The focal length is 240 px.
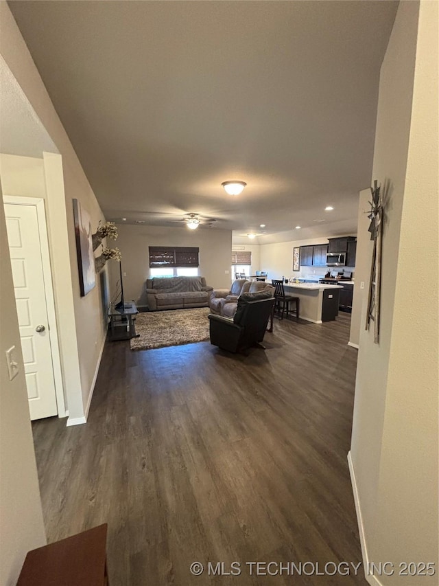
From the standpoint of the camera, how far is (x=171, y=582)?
1.14 m

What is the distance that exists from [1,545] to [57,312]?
1.73 m

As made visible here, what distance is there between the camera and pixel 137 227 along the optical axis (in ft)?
24.1

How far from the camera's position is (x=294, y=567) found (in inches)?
47.6

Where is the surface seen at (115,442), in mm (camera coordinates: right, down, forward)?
(-888, 1272, 2031)

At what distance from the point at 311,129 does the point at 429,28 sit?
4.43 feet

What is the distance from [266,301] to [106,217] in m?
4.68

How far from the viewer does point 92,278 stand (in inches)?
121

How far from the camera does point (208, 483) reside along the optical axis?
1.65m

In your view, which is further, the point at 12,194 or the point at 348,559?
the point at 12,194

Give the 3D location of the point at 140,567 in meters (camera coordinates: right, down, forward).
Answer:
(-0.40, 1.38, 1.20)

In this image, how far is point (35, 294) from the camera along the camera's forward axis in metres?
2.13

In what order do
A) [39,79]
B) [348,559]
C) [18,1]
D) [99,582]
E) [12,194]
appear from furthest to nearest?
[12,194] > [39,79] > [348,559] > [18,1] > [99,582]

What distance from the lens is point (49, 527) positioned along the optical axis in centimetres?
137

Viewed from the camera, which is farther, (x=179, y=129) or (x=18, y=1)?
(x=179, y=129)

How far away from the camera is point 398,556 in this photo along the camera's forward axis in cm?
105

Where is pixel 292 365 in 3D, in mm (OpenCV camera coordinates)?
(1072, 1067, 3488)

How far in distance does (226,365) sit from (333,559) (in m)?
2.33

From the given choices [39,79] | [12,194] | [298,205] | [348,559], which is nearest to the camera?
[348,559]

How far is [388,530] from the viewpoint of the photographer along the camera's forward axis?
1076 mm

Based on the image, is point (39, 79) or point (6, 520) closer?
point (6, 520)

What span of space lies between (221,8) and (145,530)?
2682mm

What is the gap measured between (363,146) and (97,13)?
2.38 m
